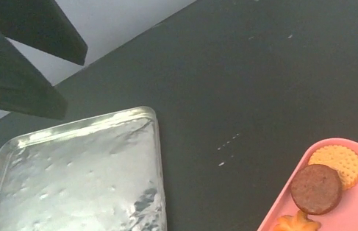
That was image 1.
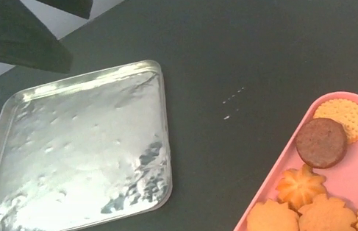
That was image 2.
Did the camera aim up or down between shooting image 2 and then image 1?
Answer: up
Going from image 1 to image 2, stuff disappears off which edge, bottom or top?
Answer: top
